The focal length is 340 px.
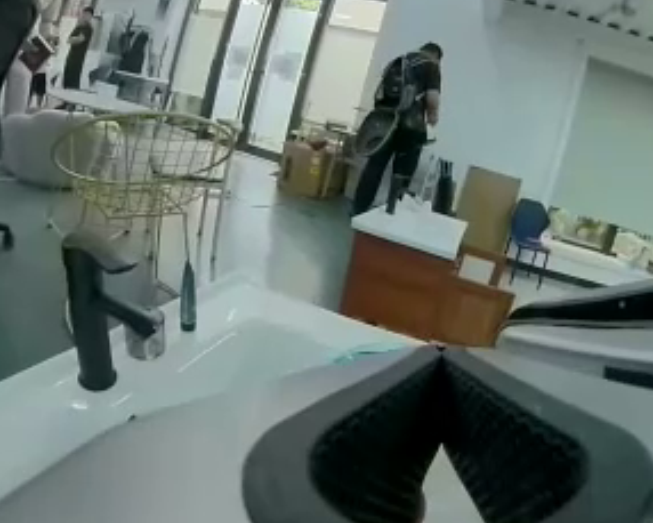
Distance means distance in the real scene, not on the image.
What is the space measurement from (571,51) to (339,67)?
2698 millimetres

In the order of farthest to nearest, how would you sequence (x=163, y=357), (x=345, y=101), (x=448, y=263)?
(x=345, y=101)
(x=448, y=263)
(x=163, y=357)

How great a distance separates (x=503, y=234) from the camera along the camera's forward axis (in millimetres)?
3333

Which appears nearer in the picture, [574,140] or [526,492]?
[526,492]

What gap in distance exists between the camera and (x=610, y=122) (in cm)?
263.9

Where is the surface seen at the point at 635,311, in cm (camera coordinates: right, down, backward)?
(13.2, 3.0, -11.5)

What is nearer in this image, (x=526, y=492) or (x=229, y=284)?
(x=526, y=492)

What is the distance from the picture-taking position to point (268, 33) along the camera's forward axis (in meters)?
3.95

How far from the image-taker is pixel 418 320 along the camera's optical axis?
1.31 metres

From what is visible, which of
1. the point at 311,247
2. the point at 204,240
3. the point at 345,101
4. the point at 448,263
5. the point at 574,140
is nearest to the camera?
the point at 448,263

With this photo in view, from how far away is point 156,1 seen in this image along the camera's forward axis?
4344mm

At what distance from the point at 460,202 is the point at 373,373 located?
11.919ft

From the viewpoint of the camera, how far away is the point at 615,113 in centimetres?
258.4

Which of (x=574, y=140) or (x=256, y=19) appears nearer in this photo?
(x=574, y=140)

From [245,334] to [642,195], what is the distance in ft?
13.91

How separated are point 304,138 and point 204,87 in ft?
7.77

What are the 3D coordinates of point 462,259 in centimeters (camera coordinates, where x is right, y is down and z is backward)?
(69.2, 0.5, -170.1)

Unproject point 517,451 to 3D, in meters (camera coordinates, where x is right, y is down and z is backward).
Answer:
(0.042, 0.048, -0.072)

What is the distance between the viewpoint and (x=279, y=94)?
411.3 cm

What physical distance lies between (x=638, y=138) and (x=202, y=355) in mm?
4280

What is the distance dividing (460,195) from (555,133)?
49.52 inches

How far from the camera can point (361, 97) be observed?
3.41m

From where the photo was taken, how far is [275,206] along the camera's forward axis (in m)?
2.89
